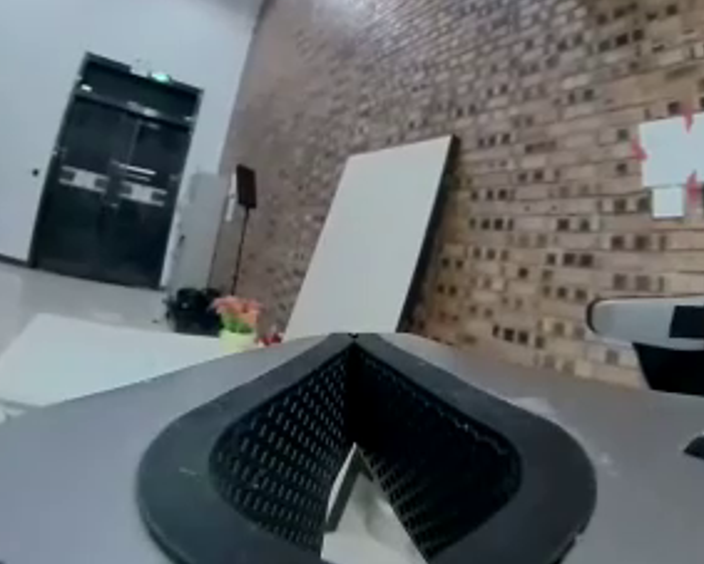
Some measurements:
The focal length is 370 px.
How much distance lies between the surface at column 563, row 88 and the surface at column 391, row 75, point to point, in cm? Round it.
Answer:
They're about 121 cm apart.
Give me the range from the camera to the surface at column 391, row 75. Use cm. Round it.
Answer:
Estimated at 210 cm.
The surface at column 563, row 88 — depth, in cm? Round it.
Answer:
That's 121 cm.
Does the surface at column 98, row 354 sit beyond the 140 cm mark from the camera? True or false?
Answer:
False.
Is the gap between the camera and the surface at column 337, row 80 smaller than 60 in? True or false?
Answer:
False.
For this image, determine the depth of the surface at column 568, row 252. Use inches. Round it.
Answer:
That's 49 in.
